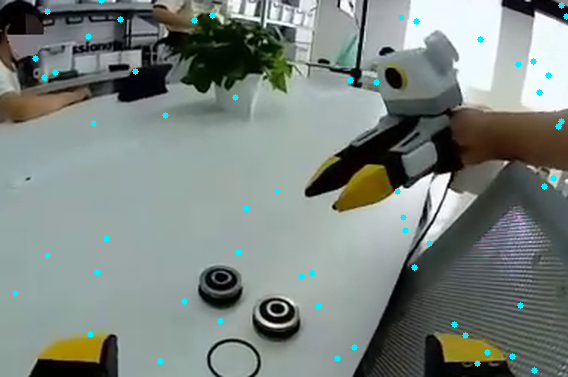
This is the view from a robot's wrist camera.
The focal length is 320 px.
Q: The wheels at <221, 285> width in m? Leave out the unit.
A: 0.042
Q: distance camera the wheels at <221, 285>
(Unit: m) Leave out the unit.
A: 0.287
